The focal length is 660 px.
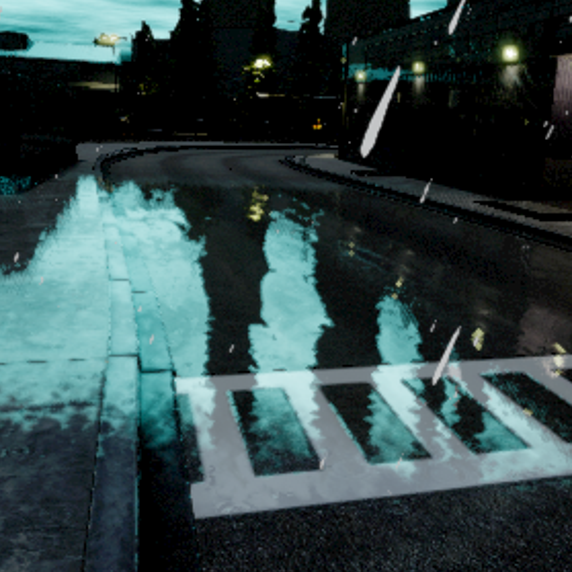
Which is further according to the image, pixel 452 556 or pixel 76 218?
pixel 76 218

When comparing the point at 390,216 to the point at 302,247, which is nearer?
the point at 302,247

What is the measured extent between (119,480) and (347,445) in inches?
86.6

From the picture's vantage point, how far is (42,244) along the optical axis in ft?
45.1

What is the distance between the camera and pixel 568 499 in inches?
212

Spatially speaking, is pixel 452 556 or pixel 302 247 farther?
pixel 302 247

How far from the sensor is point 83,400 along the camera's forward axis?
6.50 m

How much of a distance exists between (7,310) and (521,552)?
24.2 feet

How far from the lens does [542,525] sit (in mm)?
5007

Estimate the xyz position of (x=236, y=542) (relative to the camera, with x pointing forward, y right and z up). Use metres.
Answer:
(4.79, -0.35, -1.88)

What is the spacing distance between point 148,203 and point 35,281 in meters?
11.8

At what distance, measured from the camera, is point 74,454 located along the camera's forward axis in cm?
549

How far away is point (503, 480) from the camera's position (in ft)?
18.5

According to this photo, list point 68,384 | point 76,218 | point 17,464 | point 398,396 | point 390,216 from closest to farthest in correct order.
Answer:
point 17,464
point 68,384
point 398,396
point 76,218
point 390,216

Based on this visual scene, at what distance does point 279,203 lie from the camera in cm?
2363

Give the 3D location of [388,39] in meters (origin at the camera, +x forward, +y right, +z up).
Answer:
(37.60, 5.97, 14.04)

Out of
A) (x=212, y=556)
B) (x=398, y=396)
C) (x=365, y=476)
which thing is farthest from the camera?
(x=398, y=396)

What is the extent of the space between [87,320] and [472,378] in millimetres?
5086

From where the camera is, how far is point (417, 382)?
7810mm

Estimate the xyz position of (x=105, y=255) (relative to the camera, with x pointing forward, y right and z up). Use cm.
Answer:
(1299, -345, 58)

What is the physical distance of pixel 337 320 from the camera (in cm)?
1012

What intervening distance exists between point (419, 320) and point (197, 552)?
21.0ft

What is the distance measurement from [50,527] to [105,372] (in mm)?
2807
